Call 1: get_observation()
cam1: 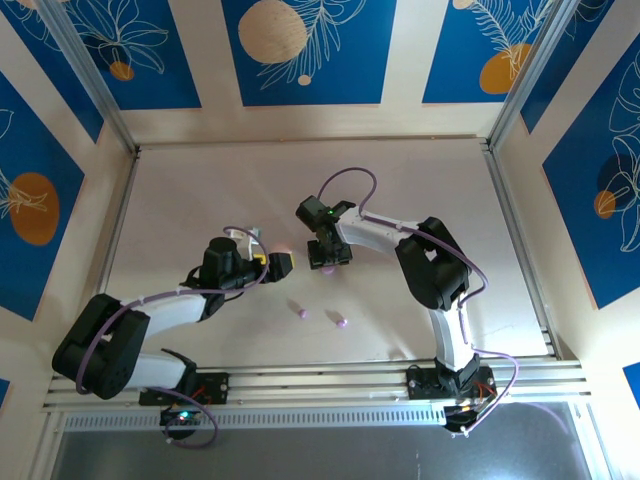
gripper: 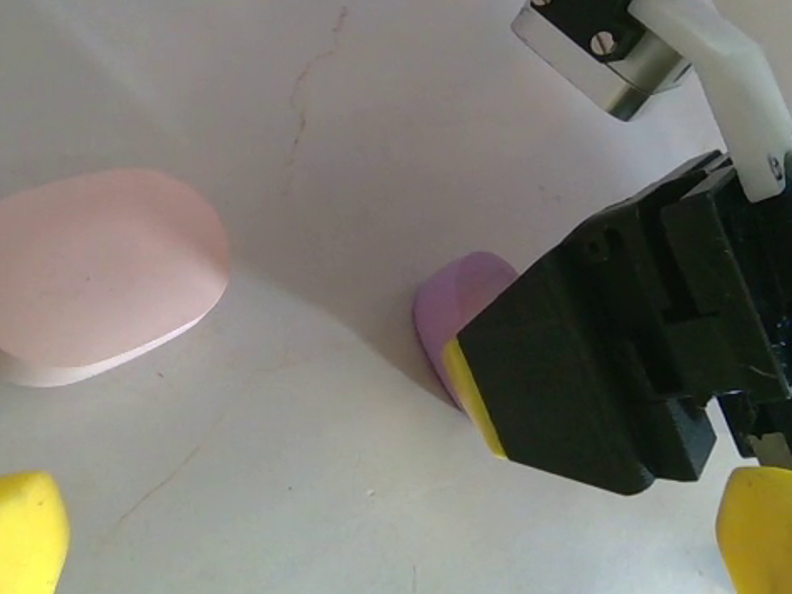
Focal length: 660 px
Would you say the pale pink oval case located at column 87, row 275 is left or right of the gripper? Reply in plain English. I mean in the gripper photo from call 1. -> To center on the pale pink oval case located at column 87, row 275, the arm must translate left.
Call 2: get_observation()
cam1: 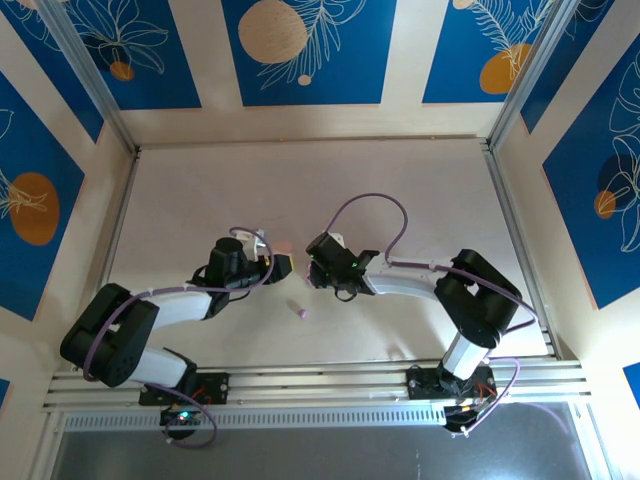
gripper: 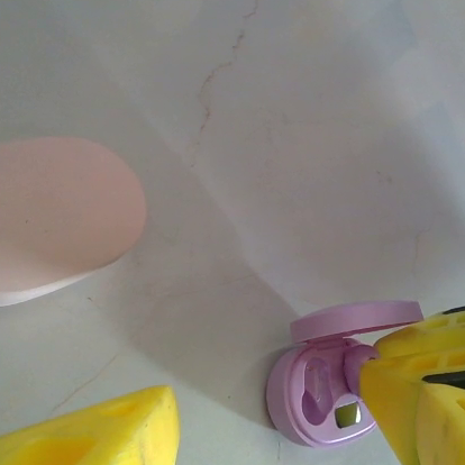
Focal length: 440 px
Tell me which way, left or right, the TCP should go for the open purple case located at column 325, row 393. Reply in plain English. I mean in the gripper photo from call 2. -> With the gripper as reference, the open purple case located at column 325, row 393 sits to the right.
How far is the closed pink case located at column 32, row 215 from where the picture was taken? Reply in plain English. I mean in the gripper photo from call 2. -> The depth of the closed pink case located at column 32, row 215 is 11.3 centimetres.
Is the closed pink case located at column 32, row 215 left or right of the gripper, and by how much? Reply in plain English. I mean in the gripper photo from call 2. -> The off-center distance of the closed pink case located at column 32, row 215 from the gripper centerline is 6.8 centimetres left.
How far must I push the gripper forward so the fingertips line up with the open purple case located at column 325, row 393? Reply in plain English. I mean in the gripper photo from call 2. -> Ignoring sideways offset, the open purple case located at column 325, row 393 is ahead of the fingertips along the gripper's axis by 6.2 centimetres.
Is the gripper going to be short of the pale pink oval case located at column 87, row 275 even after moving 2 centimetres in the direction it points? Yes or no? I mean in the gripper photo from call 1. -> yes
